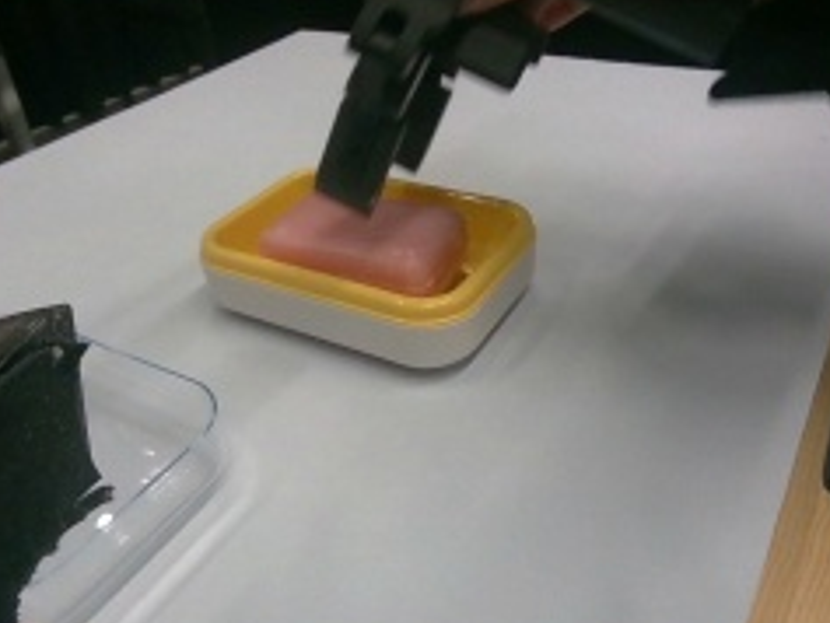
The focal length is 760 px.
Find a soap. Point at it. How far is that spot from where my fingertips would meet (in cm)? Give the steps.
Where the fingertips would meet: at (450, 362), depth ≈ 11.4 cm
Soap: at (379, 246), depth ≈ 30.1 cm
Ahead = object depth − fingertip depth = 30.1 − 11.4 = 18.7 cm
Right of the fingertips ≈ -1.2 cm
Down from the fingertips ≈ -3.3 cm
Total distance = √(ahead² + right² + down²) = √(18.7² + (-1.2)² + (-3.3)²) = 19.0 cm
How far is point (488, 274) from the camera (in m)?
0.29
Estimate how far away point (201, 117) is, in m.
0.57
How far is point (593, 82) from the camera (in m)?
0.56
